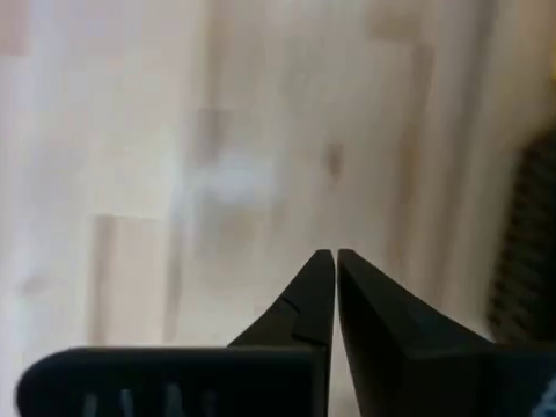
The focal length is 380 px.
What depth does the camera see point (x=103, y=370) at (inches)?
That's 1.4 inches.

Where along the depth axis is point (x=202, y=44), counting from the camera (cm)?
It's 20.6 centimetres away.

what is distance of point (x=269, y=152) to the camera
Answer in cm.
Roughly 20.9 centimetres.

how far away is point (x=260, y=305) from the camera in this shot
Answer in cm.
Around 21.5 centimetres.

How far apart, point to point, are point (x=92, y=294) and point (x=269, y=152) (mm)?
Just about 126 millimetres.

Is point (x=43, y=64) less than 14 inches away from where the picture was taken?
Yep.

